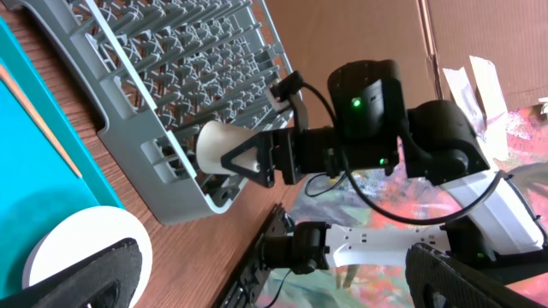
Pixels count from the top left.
point (x=356, y=239) depth value = 47.9 cm
camera-nearest of point (x=247, y=248) and point (x=146, y=160) = Point (x=146, y=160)
camera-nearest of point (x=36, y=138) and point (x=133, y=178) = Point (x=36, y=138)
depth at point (x=179, y=221) = 40.0 cm
point-to-point distance point (x=356, y=239)–point (x=36, y=138) = 46.7 cm
camera range to point (x=286, y=166) = 32.3 cm
